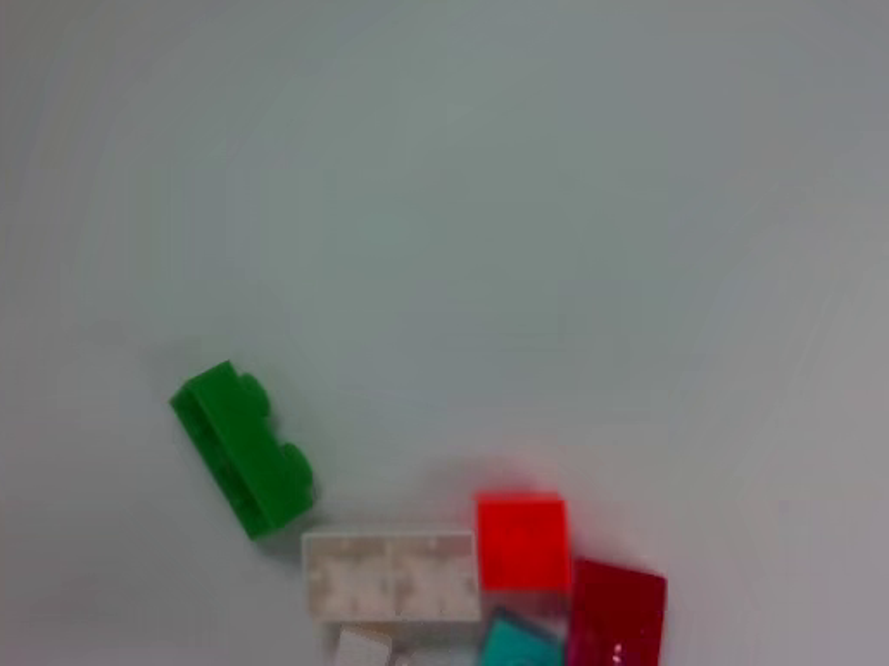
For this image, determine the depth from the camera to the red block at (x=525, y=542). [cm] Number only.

18.8

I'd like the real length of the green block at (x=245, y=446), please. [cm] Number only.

3.2

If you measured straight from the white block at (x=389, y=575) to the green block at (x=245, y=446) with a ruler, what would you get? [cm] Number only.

3.5

